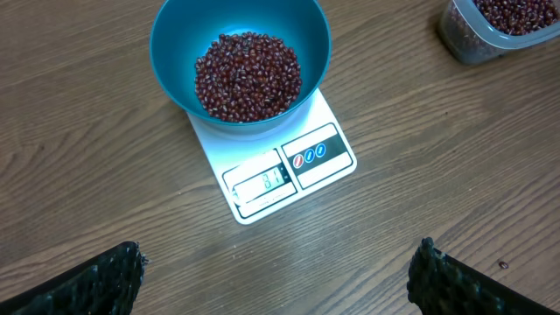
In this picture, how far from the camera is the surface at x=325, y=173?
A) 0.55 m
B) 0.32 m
B
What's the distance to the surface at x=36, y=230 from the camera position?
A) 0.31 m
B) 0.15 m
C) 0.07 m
A
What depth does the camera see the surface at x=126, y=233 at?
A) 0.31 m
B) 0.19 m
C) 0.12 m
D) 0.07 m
A
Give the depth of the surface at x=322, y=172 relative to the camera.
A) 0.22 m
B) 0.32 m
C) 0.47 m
B
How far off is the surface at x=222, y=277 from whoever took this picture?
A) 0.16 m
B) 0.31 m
B
